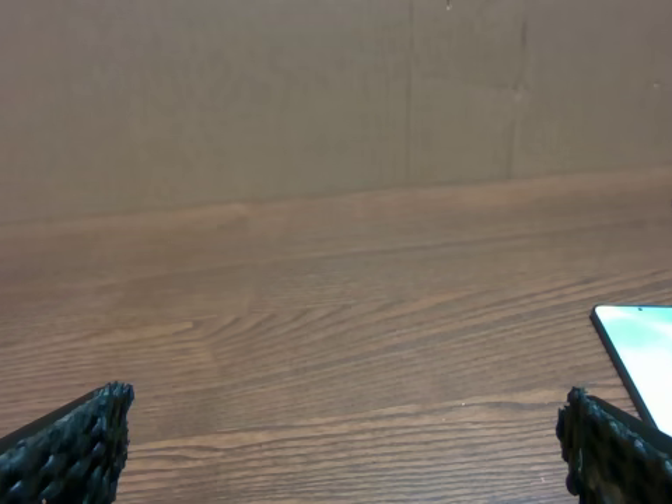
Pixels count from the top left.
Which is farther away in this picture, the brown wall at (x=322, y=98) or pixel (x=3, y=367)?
brown wall at (x=322, y=98)
